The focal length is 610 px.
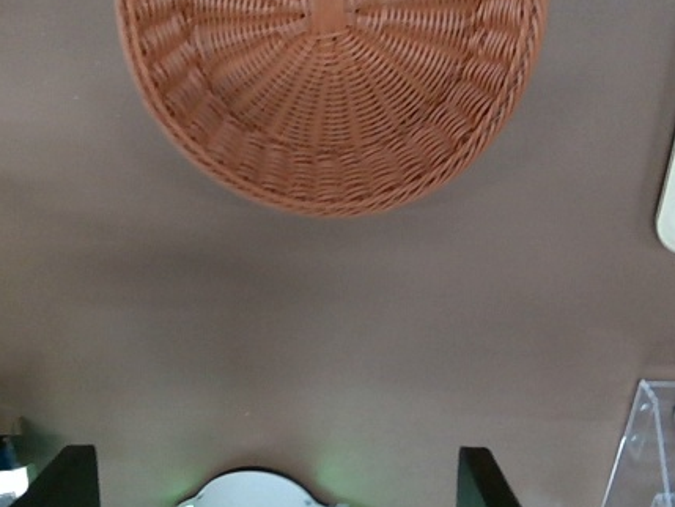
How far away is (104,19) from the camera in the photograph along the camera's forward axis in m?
0.473

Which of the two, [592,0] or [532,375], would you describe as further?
[532,375]

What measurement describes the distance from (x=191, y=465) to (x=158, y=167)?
13.92 inches

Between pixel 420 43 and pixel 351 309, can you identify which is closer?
pixel 420 43

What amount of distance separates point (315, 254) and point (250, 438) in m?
0.240

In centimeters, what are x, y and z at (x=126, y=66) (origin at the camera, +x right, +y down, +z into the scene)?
(-17.0, -15.0, 48.8)

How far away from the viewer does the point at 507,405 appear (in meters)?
0.630

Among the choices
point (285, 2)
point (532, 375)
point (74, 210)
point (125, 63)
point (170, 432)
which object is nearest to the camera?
point (285, 2)

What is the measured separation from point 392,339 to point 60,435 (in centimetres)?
39.1

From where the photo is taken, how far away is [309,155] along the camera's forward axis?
19.70 inches

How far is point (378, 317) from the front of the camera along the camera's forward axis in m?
0.588

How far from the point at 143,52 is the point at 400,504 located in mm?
553

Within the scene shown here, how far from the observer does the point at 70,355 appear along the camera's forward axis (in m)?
0.623

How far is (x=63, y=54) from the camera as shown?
1.594 feet

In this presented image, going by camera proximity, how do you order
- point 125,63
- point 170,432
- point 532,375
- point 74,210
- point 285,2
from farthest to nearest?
point 170,432 > point 532,375 > point 74,210 > point 125,63 > point 285,2

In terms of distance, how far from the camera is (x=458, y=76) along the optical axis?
1.533ft

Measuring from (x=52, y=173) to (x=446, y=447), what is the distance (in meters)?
0.481

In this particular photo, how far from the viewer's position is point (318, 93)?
48.2 cm

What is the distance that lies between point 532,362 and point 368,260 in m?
0.198

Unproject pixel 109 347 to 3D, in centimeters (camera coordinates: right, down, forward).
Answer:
(-23.3, 9.6, 61.6)

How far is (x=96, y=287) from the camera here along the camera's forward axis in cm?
58.4

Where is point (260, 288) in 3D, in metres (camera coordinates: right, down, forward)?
(-0.073, 0.034, 0.578)
